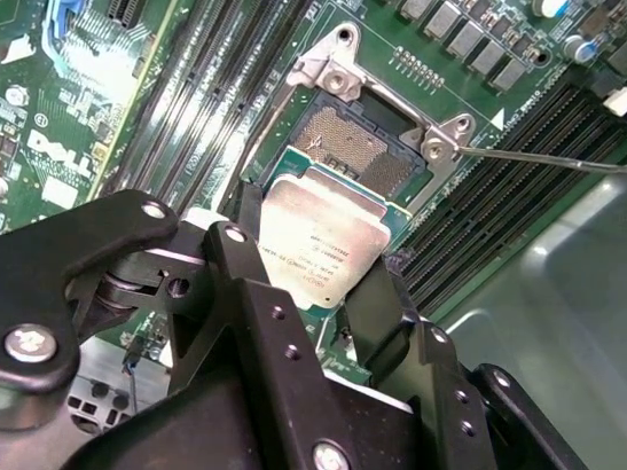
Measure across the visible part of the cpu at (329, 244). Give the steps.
Real size ~ 4.2 cm
Edges: (261, 203), (369, 269)
Apparent size = sqrt((369 - 261)**2 + (269 - 203)**2) = 127 px
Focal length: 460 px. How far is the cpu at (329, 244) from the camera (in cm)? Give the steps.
Distance from the camera = focal length * real size / apparent size = 460 * 4.2 / 127 = 15.2 cm
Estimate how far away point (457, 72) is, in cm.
16.1
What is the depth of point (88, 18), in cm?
15.5
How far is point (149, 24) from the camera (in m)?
0.16
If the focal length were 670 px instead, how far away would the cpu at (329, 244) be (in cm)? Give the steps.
Distance from the camera = focal length * real size / apparent size = 670 * 4.2 / 127 = 22.2 cm
